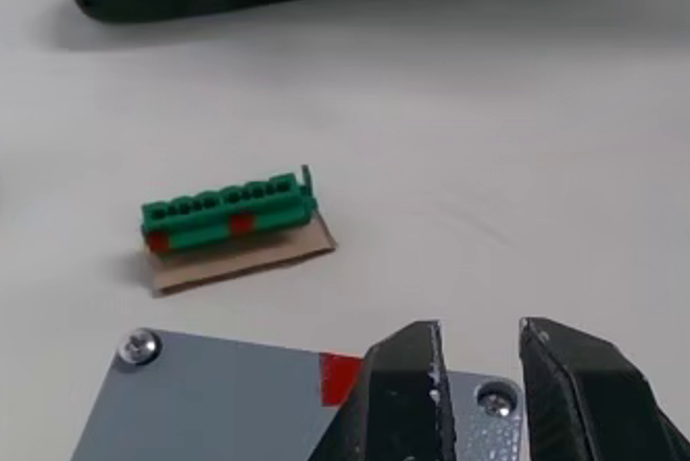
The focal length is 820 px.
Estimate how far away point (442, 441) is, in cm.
7.0
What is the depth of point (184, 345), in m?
0.152
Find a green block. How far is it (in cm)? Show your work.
Position in the image: (280, 203)
Edge pixels: (143, 233), (314, 194)
Span in the image = sqrt((314 - 143)^2 + (233 - 194)^2) = 175 px
Physical span ≈ 4.8 cm
Distance = focal length * physical span / span in the image = 820 * 4.8 / 175 = 22.5 cm
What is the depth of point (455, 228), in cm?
25.0
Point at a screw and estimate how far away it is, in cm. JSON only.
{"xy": [140, 345], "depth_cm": 15.0}
